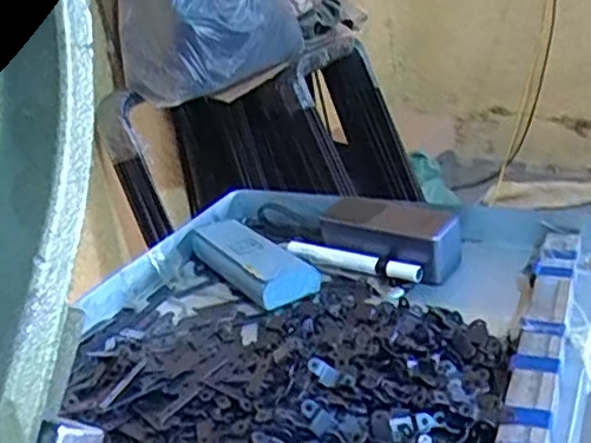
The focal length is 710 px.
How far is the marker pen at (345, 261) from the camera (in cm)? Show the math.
Edges: (286, 248), (423, 276)
Real span parallel to the image plane ≈ 13.2 cm
Span in pixels = √((423 - 286)² + (276 - 248)²) = 140 px
Distance from the camera = focal length · real span / span in pixels = 710 · 13.2 / 140 = 66.9 cm
